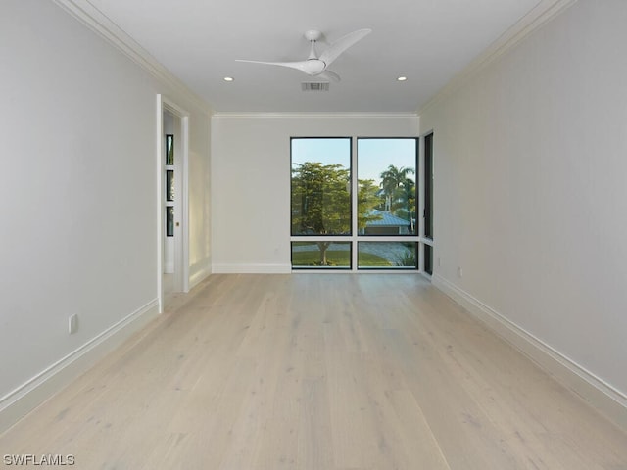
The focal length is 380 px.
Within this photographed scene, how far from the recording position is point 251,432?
193 centimetres

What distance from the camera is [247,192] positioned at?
6242 millimetres

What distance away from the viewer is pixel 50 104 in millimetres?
2361

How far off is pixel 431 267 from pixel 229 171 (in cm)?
355

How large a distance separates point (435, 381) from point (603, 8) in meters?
2.42

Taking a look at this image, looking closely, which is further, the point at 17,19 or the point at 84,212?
the point at 84,212

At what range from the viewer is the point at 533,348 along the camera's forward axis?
287 centimetres

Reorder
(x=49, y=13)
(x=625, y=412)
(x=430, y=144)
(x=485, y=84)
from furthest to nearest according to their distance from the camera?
(x=430, y=144) > (x=485, y=84) > (x=49, y=13) > (x=625, y=412)

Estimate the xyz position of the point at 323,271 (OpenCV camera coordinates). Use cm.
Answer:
(17, 61, 637)

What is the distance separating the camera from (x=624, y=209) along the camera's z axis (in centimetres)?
203

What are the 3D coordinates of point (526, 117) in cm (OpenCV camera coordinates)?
(165, -92, 296)

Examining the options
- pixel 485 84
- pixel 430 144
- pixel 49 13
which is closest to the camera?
pixel 49 13

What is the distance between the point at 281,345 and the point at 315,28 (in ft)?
8.45

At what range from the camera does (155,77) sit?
3900 mm

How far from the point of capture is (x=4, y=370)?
200 cm

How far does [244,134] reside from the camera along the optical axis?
6195 millimetres

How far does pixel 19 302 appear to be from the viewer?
2.11 metres

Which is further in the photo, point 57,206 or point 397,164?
point 397,164

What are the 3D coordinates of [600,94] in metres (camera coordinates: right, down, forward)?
(1.65, -0.81, 2.19)

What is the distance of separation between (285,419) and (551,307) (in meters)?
1.99

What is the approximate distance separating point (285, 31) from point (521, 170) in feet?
7.25

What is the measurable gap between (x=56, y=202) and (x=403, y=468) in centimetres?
248

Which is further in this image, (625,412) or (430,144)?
(430,144)
